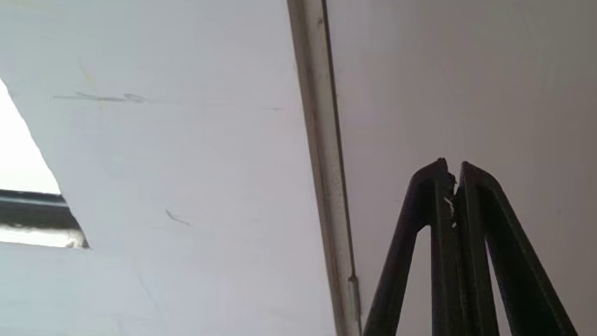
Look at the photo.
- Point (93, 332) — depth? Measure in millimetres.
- Point (93, 332) sits about 1148 mm away.
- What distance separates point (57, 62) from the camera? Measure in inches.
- That's 30.3 in.
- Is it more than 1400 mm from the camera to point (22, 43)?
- no
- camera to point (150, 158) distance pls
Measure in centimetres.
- It's about 82.4 cm away.
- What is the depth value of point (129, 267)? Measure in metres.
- Estimated at 0.987 m.
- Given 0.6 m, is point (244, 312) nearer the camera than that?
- no
